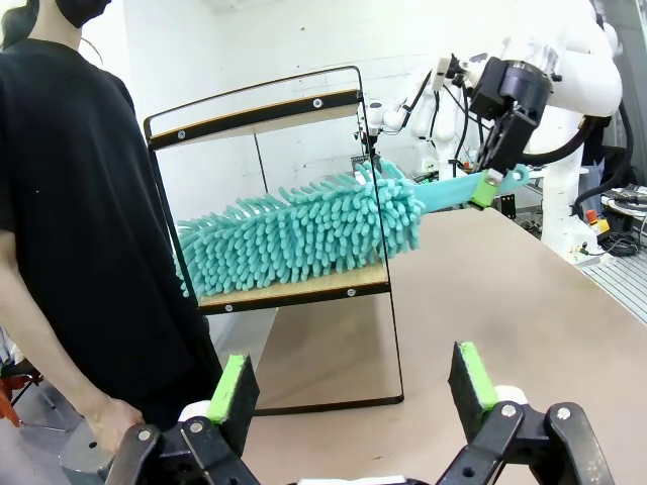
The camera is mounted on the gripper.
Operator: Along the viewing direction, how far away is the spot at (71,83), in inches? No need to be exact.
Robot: 16
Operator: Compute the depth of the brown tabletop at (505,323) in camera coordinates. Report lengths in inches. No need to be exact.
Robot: 20
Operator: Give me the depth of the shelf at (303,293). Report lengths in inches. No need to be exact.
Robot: 14
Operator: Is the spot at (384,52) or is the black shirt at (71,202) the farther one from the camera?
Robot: spot at (384,52)
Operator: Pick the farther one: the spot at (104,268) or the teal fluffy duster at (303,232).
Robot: spot at (104,268)
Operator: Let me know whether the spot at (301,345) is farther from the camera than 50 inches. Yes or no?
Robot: No.
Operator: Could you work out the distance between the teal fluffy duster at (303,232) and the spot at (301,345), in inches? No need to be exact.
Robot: 10
